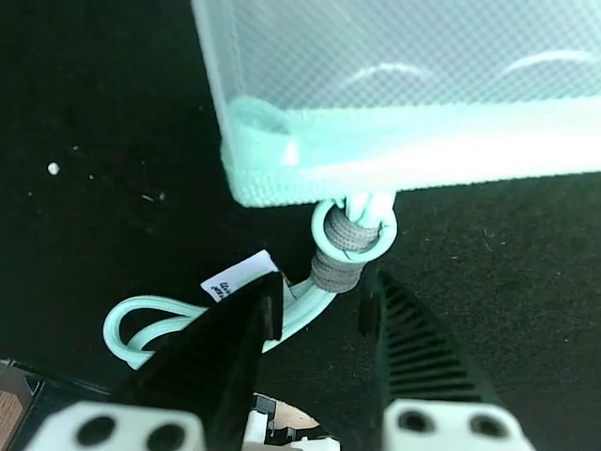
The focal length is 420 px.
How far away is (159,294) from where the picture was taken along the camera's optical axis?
0.17m

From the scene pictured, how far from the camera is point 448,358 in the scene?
92 millimetres

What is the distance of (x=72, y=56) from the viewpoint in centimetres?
10.6

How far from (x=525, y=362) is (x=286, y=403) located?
4.76 inches

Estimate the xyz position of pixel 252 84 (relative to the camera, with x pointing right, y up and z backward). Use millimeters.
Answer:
(-15, 35, -105)

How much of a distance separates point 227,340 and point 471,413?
0.06 meters

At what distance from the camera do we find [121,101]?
0.373 feet

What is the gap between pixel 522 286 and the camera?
0.15 meters

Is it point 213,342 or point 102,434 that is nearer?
point 102,434

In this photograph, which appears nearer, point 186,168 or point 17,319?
point 186,168

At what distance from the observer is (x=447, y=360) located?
0.09 m

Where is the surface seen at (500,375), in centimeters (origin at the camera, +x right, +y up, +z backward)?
(8.8, -6.9, -19.7)

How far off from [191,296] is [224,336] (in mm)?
72

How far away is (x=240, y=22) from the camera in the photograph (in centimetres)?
9.6

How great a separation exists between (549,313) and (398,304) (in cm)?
8.8

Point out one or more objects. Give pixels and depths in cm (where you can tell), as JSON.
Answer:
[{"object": "cord", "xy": [161, 315]}, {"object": "small white label", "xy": [236, 276], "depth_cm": 15.9}, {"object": "ring", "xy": [352, 230]}]

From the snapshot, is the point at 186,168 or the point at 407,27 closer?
the point at 407,27

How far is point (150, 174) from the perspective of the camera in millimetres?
129
